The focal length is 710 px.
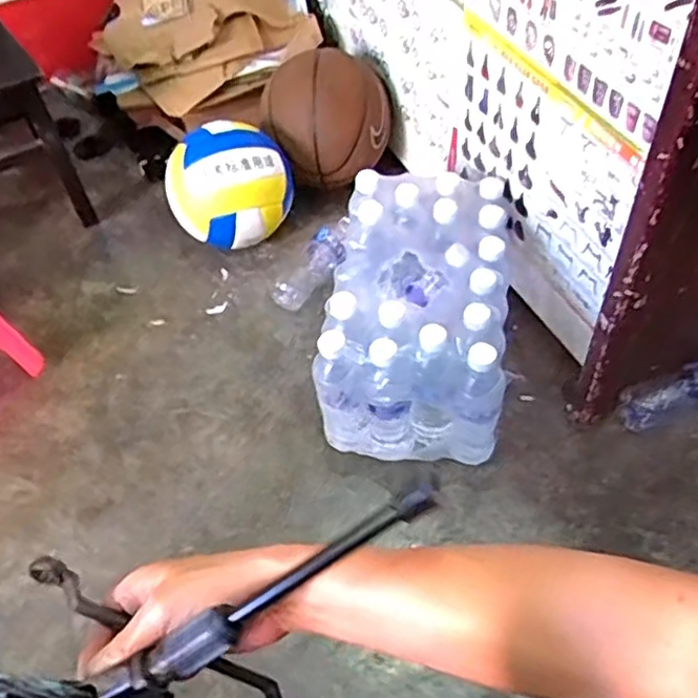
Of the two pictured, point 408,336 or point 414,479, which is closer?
point 408,336

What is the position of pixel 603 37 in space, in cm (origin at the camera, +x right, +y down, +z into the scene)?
(26.2, -32.1, 73.4)

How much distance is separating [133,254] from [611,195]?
837 millimetres

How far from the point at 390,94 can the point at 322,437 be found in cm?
64.3

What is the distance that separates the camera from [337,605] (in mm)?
426

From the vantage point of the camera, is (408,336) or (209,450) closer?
(408,336)

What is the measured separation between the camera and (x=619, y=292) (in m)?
0.774

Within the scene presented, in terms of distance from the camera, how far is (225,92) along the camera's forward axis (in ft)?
4.426

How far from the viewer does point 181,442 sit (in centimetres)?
103.8

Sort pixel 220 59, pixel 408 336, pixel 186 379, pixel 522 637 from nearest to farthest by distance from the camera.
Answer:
1. pixel 522 637
2. pixel 408 336
3. pixel 186 379
4. pixel 220 59

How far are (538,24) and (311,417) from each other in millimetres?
593

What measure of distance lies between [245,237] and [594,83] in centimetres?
61.6

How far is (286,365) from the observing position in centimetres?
111.9

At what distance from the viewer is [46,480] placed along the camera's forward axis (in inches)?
39.95

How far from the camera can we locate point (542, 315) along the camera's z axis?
1.090 metres

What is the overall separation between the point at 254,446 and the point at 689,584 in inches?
29.36

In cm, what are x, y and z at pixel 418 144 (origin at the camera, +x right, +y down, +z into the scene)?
(12.4, -36.3, 127.1)

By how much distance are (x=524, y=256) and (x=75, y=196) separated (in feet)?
2.636

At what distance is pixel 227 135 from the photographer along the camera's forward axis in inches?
45.86

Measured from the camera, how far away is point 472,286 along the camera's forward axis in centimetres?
91.1

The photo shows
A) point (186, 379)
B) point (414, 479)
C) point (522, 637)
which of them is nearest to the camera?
point (522, 637)

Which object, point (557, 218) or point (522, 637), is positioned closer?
point (522, 637)

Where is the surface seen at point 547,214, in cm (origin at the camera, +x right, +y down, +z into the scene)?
(26.9, -18.2, 96.0)
